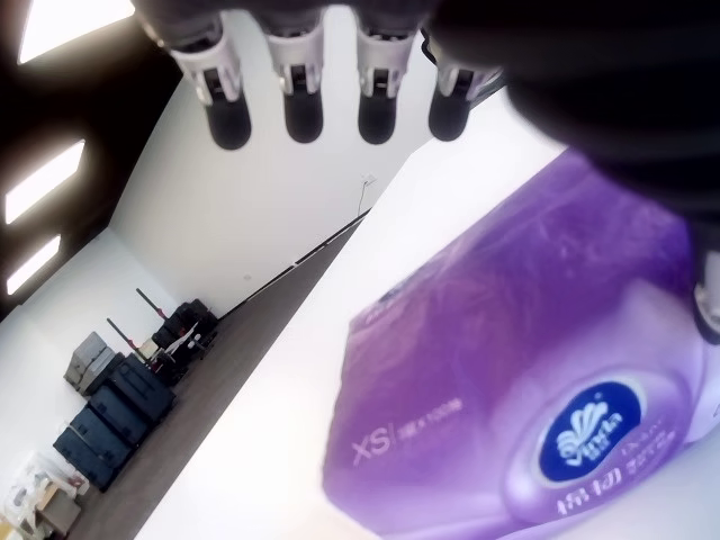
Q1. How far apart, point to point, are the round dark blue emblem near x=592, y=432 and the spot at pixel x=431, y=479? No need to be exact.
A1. 38 millimeters

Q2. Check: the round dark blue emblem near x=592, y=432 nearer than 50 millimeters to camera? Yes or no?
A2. no

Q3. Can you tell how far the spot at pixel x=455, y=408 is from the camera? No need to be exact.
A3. 99 millimeters

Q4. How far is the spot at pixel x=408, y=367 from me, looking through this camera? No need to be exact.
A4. 113 millimeters

